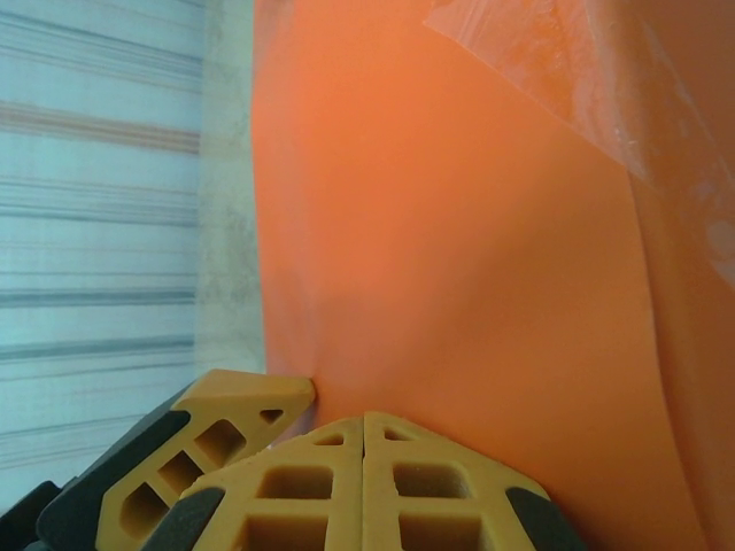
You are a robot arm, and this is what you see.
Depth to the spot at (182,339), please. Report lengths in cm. 67.8 cm
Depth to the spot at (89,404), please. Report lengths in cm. 62.9 cm
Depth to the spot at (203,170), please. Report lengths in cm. 59.6 cm
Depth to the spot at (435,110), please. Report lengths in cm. 8.8 cm
